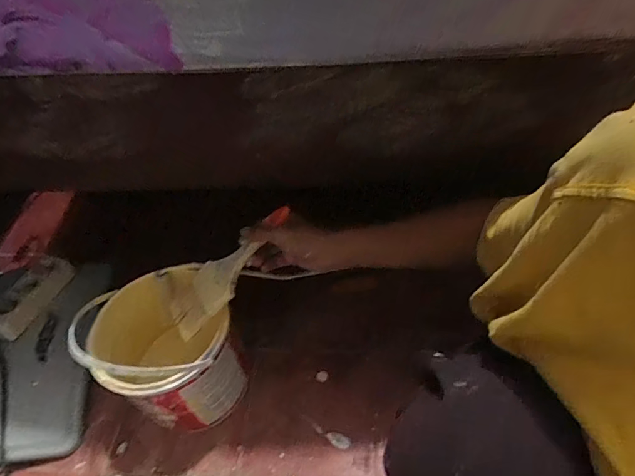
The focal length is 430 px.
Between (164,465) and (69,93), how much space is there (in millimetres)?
512

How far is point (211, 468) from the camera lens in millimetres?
614

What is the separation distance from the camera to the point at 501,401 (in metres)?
0.28

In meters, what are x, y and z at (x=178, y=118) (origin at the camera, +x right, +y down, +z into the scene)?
(-0.151, -0.131, 0.467)

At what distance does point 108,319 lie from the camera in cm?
59.0

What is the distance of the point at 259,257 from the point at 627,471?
0.42 meters

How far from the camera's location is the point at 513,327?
0.938ft

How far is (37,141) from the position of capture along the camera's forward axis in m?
0.48

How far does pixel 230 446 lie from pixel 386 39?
0.58 metres

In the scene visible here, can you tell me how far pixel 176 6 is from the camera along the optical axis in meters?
0.34

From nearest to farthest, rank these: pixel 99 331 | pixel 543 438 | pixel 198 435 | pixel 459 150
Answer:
pixel 543 438 < pixel 459 150 < pixel 99 331 < pixel 198 435

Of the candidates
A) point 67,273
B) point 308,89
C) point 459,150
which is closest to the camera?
point 308,89

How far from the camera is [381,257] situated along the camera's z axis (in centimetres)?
50.5

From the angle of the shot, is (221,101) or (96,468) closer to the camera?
(221,101)

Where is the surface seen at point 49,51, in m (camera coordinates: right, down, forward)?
(-0.236, -0.164, 0.377)

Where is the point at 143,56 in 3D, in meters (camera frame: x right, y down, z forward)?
(-0.153, -0.160, 0.377)

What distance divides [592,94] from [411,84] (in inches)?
7.33

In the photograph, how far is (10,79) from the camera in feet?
1.47

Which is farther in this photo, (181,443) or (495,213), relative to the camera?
(181,443)

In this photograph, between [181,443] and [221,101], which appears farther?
[181,443]

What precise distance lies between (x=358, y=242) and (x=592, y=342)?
287mm

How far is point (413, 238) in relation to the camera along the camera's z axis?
48.9 cm

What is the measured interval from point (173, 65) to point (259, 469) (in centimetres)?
53.7
